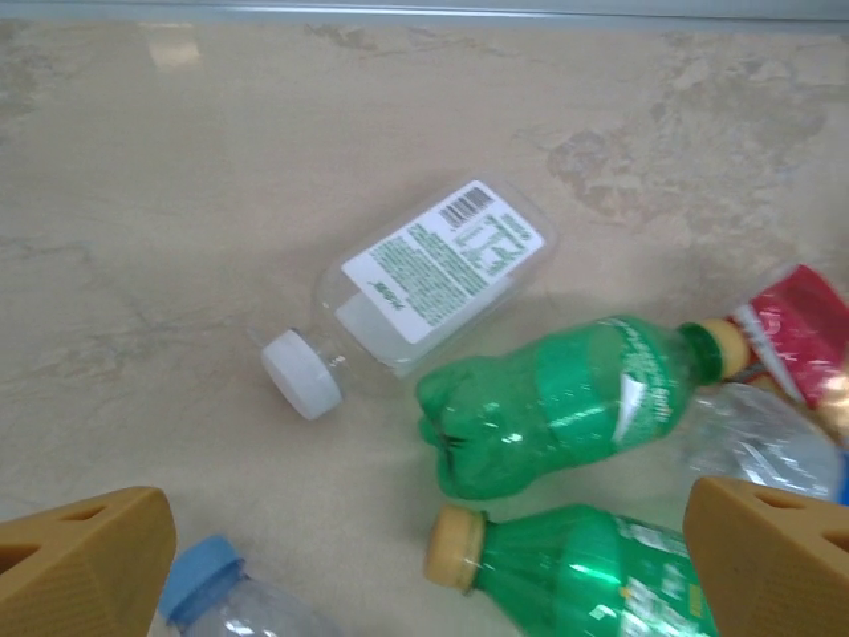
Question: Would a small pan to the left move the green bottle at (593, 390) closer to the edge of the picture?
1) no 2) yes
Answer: 2

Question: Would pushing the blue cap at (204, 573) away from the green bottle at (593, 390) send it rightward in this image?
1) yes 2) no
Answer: 2

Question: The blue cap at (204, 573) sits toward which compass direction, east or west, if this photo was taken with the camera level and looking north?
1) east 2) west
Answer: 2

